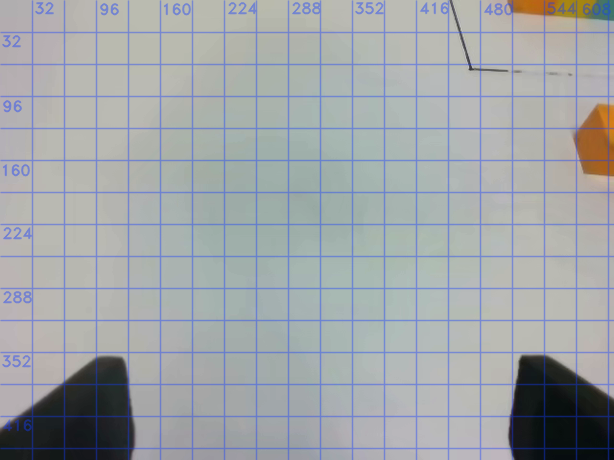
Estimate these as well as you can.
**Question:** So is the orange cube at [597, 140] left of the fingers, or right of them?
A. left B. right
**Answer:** B

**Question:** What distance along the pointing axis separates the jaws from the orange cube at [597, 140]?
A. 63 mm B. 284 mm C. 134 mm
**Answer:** B

